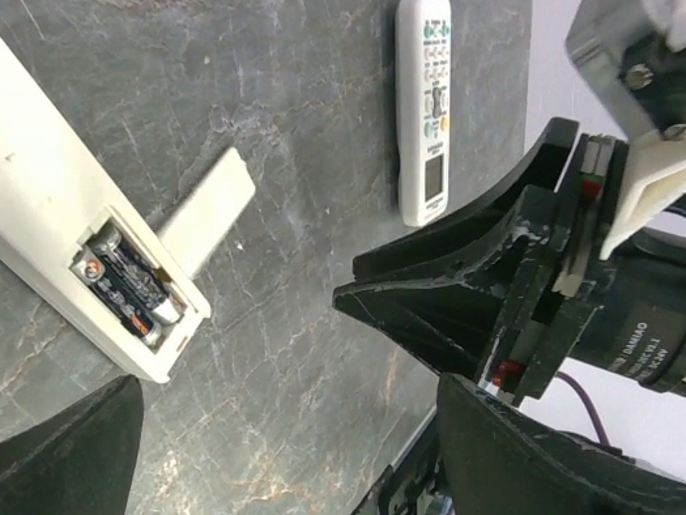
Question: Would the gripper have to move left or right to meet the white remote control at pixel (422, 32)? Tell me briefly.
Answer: From what I can see, right.

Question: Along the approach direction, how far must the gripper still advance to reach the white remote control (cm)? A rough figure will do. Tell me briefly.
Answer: The white remote control: 24 cm.

